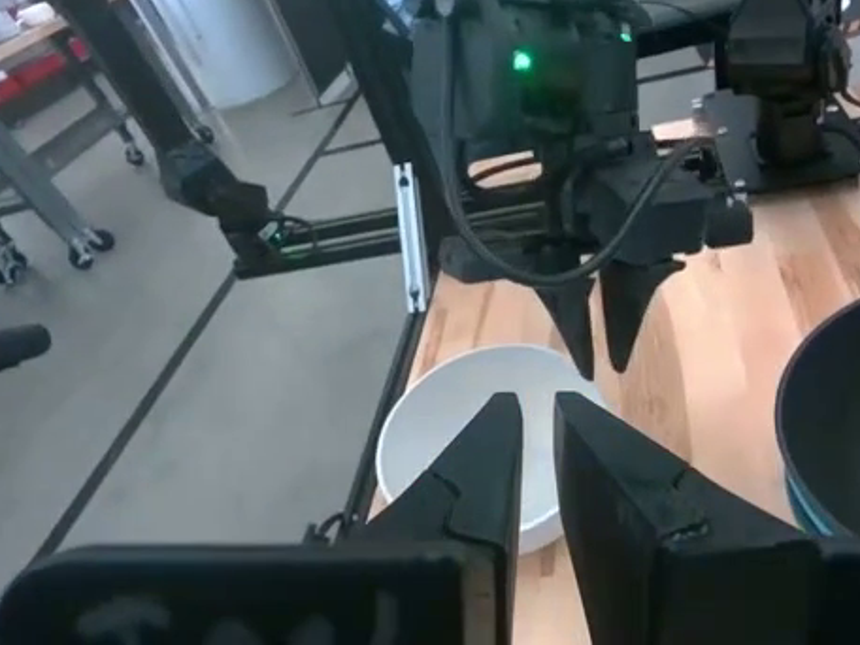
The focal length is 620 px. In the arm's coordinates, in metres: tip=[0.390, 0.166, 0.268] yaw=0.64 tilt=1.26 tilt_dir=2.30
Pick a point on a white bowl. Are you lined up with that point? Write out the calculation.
White bowl: at (525, 370)
Spot straight below the gripper: below the picture
Error right in the picture ≈ -0.037 m
Error up in the picture ≈ 0.235 m
Picture right, in the arm's axes = (cos(yaw), sin(yaw)) = (cos(0.64), sin(0.64)) = (0.802, 0.597)
Picture up, in the arm's axes = (-sin(yaw), cos(yaw)) = (-0.597, 0.802)
Move = error right × picture right + error up × picture up = -0.037 × (0.802, 0.597) + 0.235 × (-0.597, 0.802) = (-0.170, 0.166) m
New position = tip + move = (0.390, 0.166) + (-0.170, 0.166) = (0.220, 0.332) m
Length of the move = √((-0.170)² + 0.166²) = 0.238 m
Lined up (within 0.02 m)? 0.238 ≥ 0.02, so no
